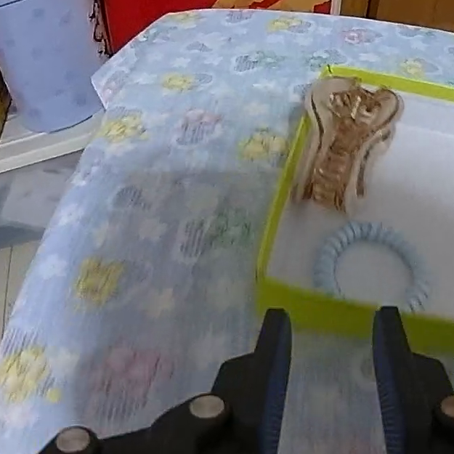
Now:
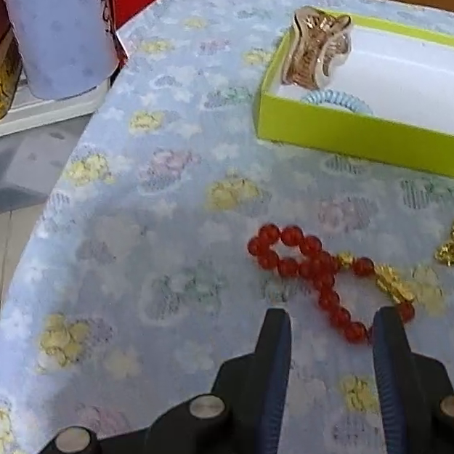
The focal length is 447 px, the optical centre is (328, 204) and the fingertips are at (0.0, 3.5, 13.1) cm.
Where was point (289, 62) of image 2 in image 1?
[306, 174]
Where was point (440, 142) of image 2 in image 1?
out of view
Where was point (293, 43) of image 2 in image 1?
[312, 145]
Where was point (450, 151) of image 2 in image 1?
out of view
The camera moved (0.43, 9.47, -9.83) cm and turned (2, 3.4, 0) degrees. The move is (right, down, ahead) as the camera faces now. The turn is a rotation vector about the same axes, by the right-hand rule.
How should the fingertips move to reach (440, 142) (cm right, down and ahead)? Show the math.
Match in image 1: out of view, so can't triangulate
Depth ≈ 25.6 cm
Right of the camera ≈ 6.6 cm
Down from the camera ≈ -3.6 cm
From the fingertips = (right, down, depth) − fingertips = (6.6, -3.6, 25.6) − (0.0, 3.5, 13.1) = (6.6, -7.1, 12.5) cm
Between the fingers? no
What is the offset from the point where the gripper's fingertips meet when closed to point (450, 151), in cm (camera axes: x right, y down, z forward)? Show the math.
Match in image 1: out of view, so can't triangulate
Depth ≈ 26.0 cm
Right of the camera ≈ 7.3 cm
Down from the camera ≈ -3.2 cm
From the fingertips = (right, down, depth) − fingertips = (7.3, -3.2, 26.0) − (0.0, 3.5, 13.1) = (7.3, -6.7, 12.9) cm
Between the fingers? no
